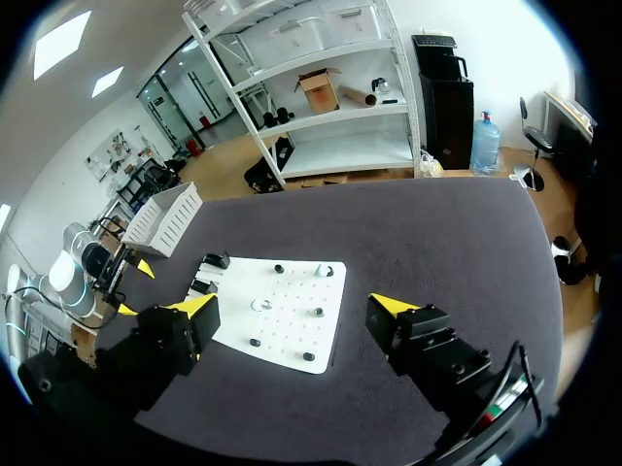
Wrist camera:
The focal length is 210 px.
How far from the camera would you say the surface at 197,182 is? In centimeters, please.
290.9 centimeters
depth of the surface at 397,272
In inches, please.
9.9 inches
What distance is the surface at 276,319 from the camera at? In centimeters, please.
26.7 centimeters
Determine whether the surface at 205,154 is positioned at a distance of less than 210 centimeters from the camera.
No
